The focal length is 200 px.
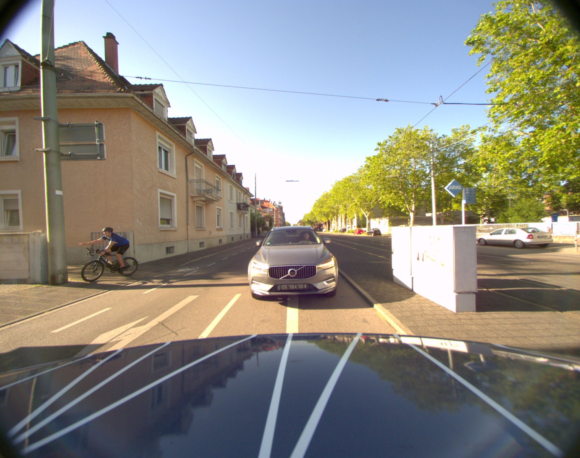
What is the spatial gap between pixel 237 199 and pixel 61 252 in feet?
69.4

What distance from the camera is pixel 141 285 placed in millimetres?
6837

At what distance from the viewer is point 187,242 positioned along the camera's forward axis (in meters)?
13.9

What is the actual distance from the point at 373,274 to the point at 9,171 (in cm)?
1612

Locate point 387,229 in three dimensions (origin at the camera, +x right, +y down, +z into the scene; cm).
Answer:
(1997, -31, 4231)

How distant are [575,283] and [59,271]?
13928mm

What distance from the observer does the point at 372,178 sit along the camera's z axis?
87.9 feet

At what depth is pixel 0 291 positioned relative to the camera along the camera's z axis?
566cm

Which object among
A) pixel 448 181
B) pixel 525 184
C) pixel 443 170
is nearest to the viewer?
pixel 443 170

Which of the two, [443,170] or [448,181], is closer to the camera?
[443,170]

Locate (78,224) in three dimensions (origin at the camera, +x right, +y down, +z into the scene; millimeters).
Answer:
(-9627, -317, 9222)

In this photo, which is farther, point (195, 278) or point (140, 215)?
point (140, 215)

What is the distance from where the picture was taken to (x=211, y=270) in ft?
29.0

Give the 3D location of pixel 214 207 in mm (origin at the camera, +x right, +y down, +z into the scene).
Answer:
(-7082, -2171, 18862)

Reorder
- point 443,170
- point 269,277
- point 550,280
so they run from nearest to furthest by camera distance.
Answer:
point 269,277 < point 550,280 < point 443,170

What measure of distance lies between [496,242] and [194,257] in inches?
848

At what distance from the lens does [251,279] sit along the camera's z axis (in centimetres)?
407

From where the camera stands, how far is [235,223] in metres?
25.6

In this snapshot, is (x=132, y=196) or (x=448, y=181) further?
(x=448, y=181)

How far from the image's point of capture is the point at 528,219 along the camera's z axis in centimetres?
2119

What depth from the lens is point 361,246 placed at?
16532 mm

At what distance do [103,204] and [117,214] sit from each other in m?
0.76

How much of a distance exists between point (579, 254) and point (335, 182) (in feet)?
167
